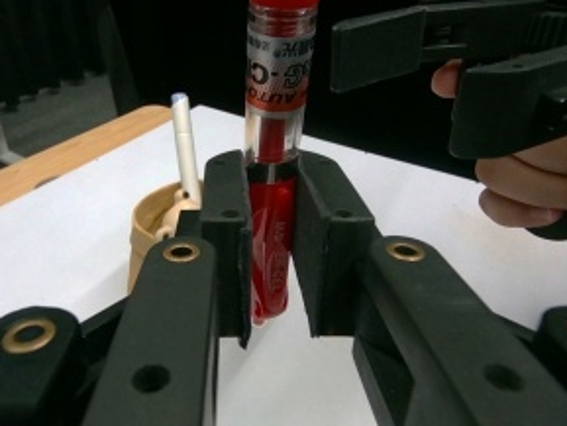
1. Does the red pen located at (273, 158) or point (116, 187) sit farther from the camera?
point (116, 187)
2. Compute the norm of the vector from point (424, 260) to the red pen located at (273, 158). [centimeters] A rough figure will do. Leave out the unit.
3
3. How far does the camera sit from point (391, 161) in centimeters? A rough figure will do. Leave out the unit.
52
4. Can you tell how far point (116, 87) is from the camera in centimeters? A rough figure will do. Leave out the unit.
148
